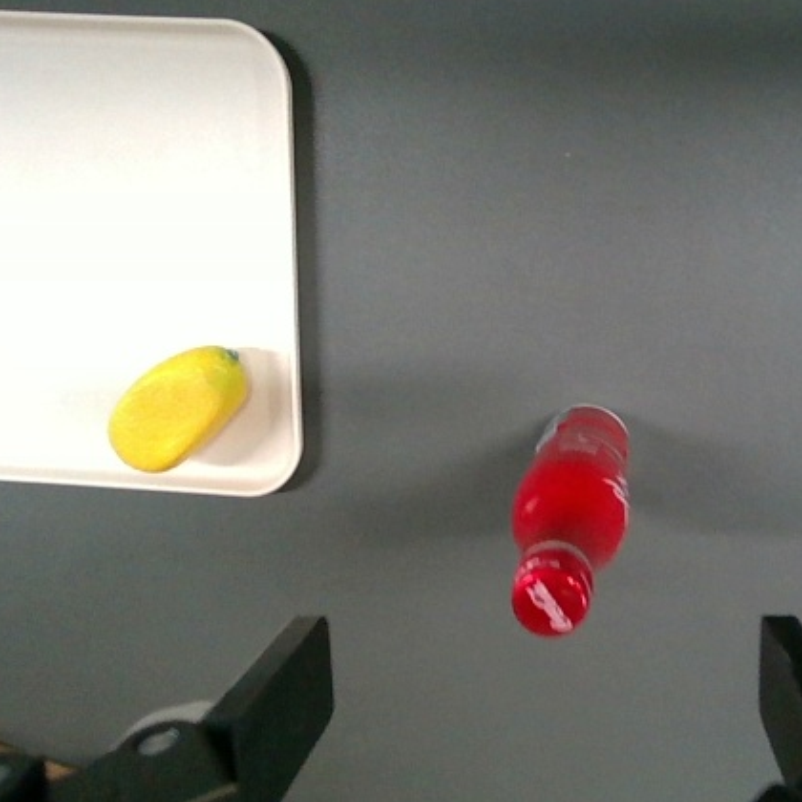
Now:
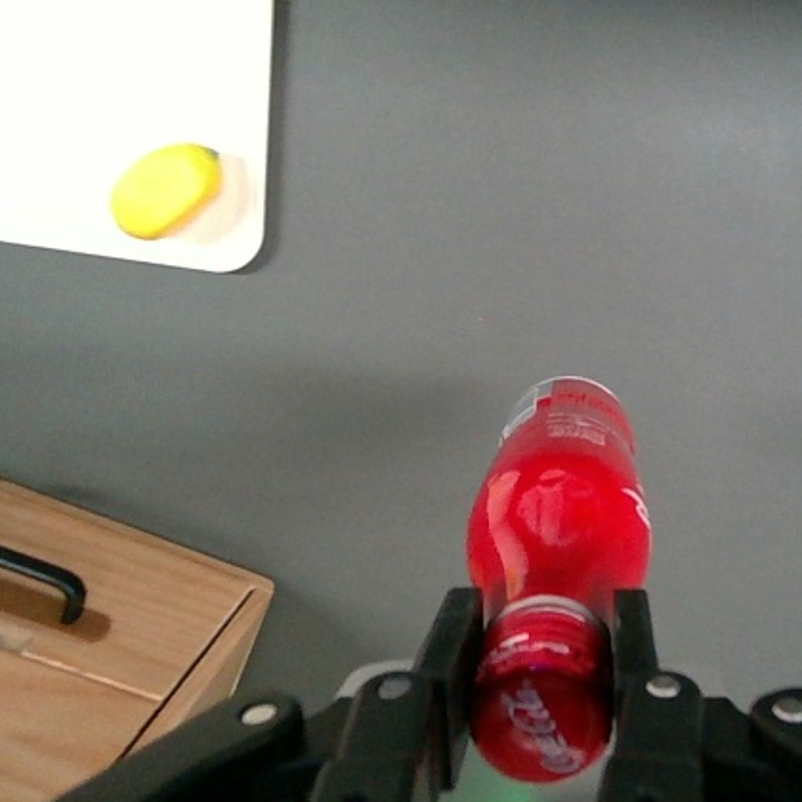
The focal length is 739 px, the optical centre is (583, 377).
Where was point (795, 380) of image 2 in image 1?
out of view
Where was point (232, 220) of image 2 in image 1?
[262, 430]
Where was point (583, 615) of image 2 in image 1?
moved
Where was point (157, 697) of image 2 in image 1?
out of view
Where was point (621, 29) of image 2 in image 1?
[745, 135]
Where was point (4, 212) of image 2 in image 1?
[1, 444]
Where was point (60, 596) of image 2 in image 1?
out of view
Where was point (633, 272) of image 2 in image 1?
[786, 449]
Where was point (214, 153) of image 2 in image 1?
[234, 355]
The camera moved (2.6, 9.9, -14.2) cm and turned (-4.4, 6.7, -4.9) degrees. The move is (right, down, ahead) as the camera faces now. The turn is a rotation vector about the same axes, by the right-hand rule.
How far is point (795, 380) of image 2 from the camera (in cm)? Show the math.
Match in image 1: out of view, so can't triangulate
Depth by eye ≈ 61.1 cm
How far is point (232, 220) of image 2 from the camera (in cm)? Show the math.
Match in image 1: (262, 430)
Lens distortion: small
With the camera's turn undone = (262, 430) rotated by (4.4, -6.7, 4.9) degrees = (153, 342)
Parallax in y = 342 - 220 = 122 px
Pixels from centre = 342 - 377 = -35 px
Depth = (focal length × move down - pixels from centre × move ahead) / parallax = (739 × 9.9 - (-35) × (-14.2)) / 122 = (7316.1 - 497) / 122 = 6819.1 / 122 = 55.9 cm
